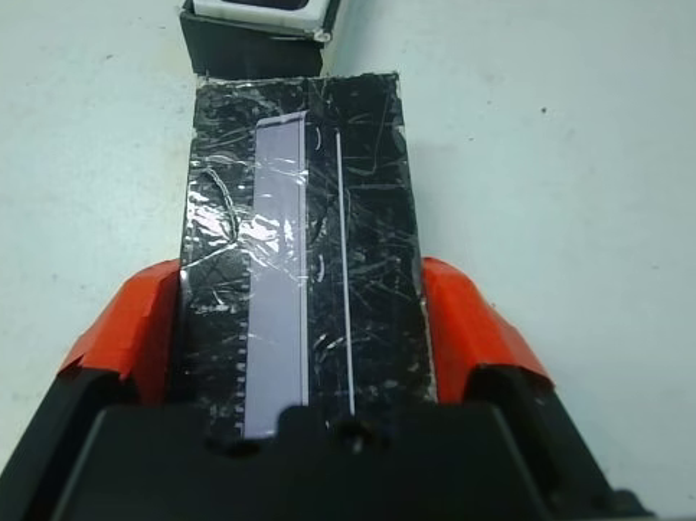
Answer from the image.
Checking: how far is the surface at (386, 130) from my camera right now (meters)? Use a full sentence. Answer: The camera is separated from the surface at (386, 130) by 0.123 m.
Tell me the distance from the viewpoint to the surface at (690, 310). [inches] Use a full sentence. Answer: The distance between the lens and the surface at (690, 310) is 5.1 in.
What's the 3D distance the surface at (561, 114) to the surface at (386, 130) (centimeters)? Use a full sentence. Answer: The actual distance between the surface at (561, 114) and the surface at (386, 130) is close to 7.3 cm.
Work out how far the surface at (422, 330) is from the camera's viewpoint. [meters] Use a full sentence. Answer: Looking through the camera, the surface at (422, 330) is about 0.099 m away.
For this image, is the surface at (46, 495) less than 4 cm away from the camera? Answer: no
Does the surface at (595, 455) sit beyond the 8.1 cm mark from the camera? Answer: yes
